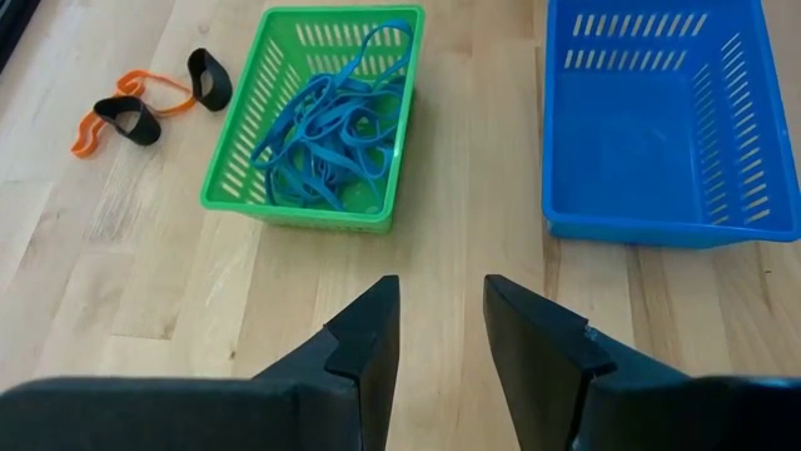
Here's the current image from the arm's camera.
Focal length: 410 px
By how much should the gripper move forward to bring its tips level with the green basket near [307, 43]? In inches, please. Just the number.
8.8

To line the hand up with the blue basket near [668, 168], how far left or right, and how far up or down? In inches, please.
right by 6.1, up by 0.2

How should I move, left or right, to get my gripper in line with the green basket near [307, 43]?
left

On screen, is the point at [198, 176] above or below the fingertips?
above

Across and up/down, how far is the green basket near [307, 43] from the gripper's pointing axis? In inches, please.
left by 3.2, up by 3.2

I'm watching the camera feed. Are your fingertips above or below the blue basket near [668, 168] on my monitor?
below

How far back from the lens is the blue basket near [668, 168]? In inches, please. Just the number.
9.9

